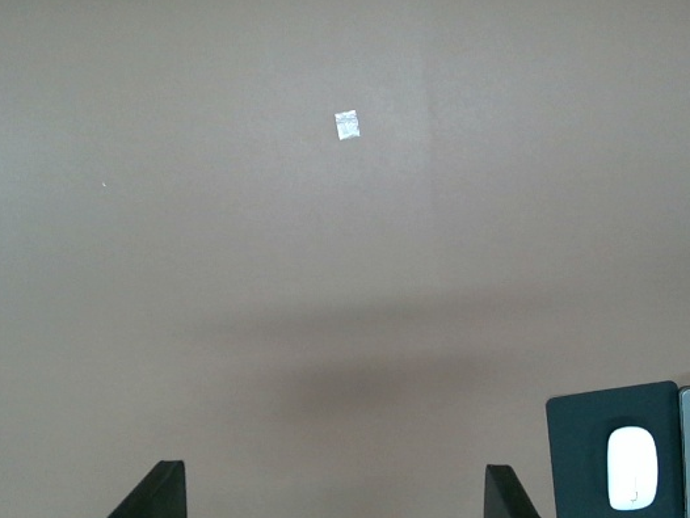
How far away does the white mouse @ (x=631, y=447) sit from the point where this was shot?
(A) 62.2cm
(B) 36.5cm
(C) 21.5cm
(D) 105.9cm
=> (A)
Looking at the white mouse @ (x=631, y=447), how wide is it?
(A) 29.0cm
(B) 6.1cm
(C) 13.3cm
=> (B)
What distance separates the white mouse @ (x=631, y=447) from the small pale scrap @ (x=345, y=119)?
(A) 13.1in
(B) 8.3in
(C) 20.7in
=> (C)
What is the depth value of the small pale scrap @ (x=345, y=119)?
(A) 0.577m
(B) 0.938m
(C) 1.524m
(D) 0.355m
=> (A)
